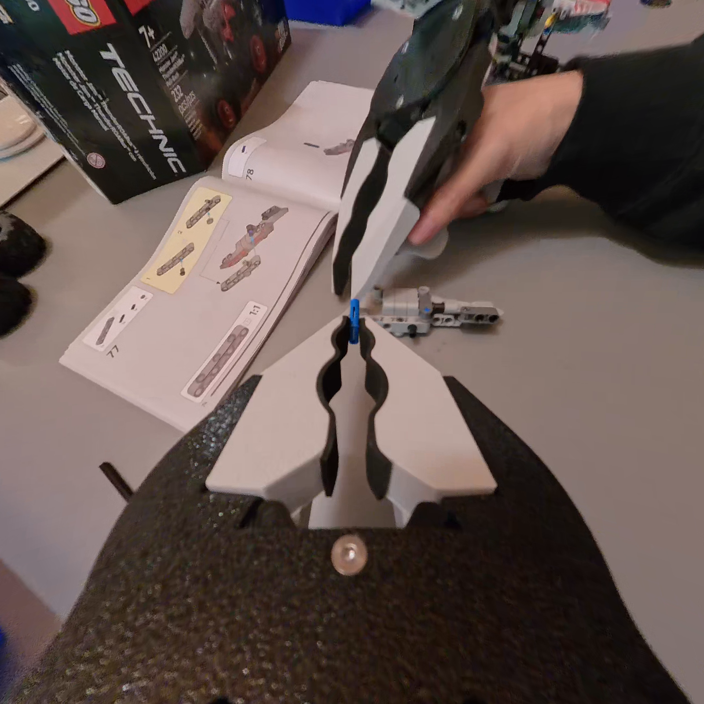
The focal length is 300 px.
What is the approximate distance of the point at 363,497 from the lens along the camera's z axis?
0.528ft

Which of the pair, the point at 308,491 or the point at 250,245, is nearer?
the point at 308,491

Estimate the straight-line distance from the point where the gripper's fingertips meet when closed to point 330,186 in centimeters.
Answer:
16.0

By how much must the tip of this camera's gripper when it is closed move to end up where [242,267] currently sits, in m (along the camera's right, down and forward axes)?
(-0.083, -0.050, 0.073)

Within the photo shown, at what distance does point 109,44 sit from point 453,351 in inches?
12.23

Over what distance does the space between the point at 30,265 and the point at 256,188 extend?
0.198 meters

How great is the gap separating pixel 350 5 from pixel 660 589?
24.78 inches

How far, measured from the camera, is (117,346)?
208 mm

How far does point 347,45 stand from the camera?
0.377m

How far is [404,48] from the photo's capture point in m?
0.178

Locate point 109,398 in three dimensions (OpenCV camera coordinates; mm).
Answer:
(-159, 30, 194)

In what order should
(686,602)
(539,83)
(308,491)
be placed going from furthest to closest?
(539,83) → (686,602) → (308,491)

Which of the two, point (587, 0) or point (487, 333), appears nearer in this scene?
point (487, 333)

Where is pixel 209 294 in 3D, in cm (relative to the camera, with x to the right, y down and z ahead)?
(-10.7, -4.3, 22.1)

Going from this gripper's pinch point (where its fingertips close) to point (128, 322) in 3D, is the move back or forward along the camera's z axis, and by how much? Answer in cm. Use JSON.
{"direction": "forward", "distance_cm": 6.4}

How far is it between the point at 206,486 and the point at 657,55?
29.0 centimetres

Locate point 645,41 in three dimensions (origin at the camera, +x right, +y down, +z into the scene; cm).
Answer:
(33.5, -35.4, 33.7)

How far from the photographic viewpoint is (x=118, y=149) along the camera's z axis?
246mm

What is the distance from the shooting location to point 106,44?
0.200 meters

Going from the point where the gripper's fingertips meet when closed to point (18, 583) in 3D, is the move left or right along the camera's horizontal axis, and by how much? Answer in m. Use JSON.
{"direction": "left", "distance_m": 0.172}

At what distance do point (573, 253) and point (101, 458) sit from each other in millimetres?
347

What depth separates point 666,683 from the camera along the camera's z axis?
0.134 feet

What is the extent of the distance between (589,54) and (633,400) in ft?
1.335

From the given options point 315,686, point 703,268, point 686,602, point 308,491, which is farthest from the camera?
point 703,268

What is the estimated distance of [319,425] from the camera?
79 mm

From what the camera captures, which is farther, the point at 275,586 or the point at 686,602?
the point at 686,602

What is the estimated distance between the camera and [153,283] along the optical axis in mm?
230
